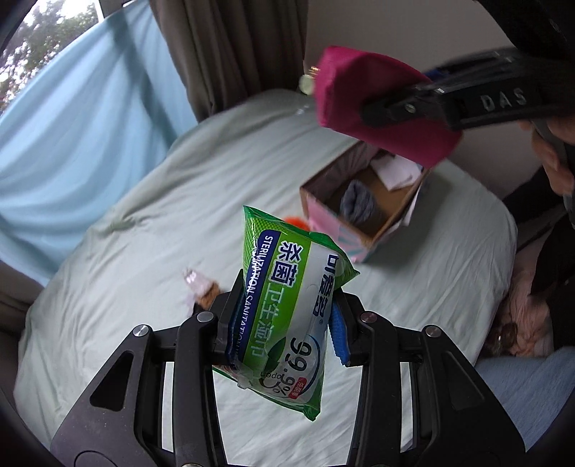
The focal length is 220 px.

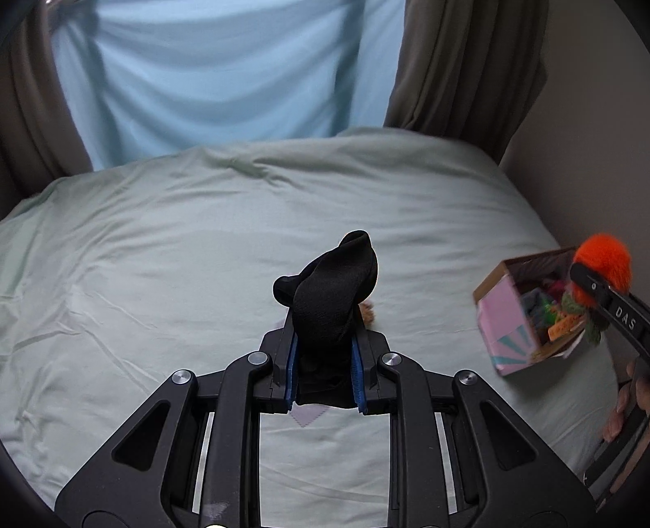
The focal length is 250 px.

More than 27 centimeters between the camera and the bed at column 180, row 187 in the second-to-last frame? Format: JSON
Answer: {"value": true}
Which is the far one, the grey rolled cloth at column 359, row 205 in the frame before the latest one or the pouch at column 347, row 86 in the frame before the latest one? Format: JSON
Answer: {"value": "grey rolled cloth"}
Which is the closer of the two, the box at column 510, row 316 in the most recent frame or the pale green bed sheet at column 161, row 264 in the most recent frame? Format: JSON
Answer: {"value": "box"}
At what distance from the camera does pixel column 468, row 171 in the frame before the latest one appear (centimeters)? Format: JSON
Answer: {"value_cm": 61.4}
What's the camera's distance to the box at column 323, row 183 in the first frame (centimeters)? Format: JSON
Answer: {"value_cm": 45.4}
